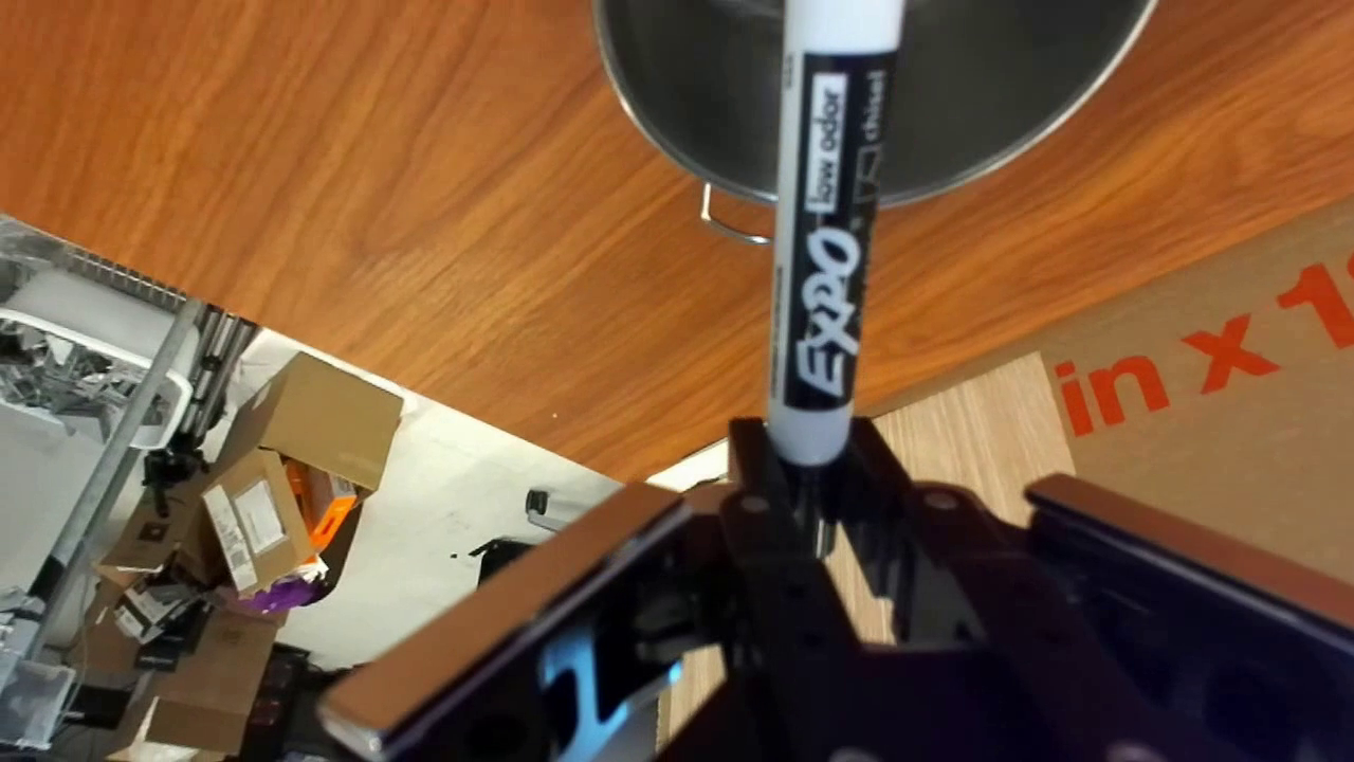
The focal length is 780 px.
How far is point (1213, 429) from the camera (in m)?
0.251
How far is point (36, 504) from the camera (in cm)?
182.8
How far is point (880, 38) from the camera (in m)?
0.112
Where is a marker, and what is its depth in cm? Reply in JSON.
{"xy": [843, 33], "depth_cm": 11.1}
